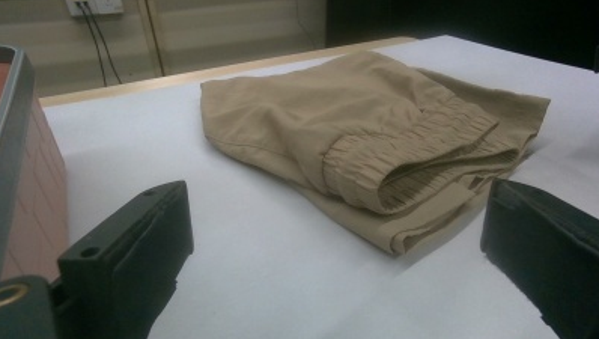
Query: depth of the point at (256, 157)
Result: 9.9 inches
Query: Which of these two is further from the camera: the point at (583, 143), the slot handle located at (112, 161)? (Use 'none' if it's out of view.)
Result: none
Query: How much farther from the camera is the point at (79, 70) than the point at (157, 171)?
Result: 37.3 inches
